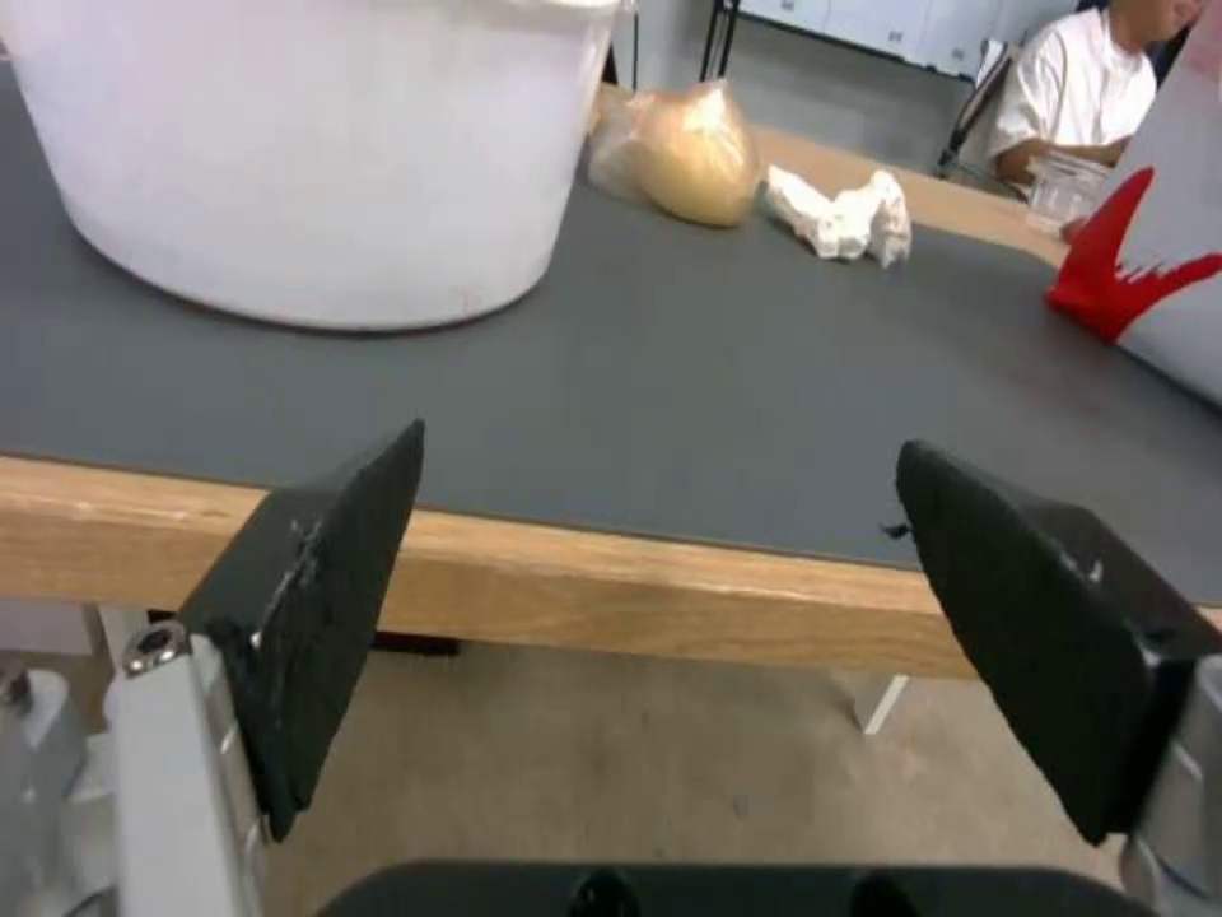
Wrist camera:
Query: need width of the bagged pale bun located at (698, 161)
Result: 7.9 cm.
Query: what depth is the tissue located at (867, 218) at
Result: 41.6 cm.
